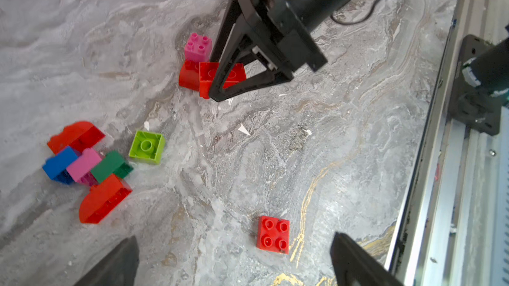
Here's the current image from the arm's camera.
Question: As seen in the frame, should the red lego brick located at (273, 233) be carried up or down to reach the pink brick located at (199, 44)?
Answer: up

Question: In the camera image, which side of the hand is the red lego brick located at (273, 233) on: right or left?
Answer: right

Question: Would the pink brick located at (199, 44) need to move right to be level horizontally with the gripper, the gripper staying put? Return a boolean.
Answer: true

